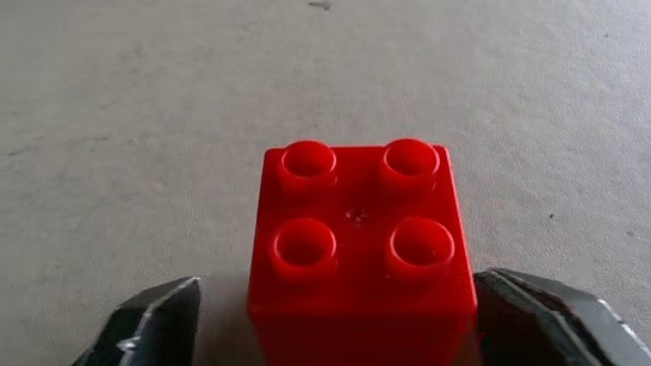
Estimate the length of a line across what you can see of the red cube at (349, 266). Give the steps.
Real span: about 3.4 cm
Edges: (252, 269), (469, 264)
Span in pixels = sqrt((469 - 252)^2 + (269 - 264)^2) = 217 px
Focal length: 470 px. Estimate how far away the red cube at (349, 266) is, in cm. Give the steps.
Depth = focal length * real span / span in pixels = 470 * 3.4 / 217 = 7.4 cm
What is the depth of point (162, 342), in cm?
8.1
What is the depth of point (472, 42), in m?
0.150
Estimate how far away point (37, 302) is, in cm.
10.7
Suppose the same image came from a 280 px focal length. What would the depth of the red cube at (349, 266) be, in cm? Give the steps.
Depth = focal length * real span / span in pixels = 280 * 3.4 / 217 = 4.4 cm
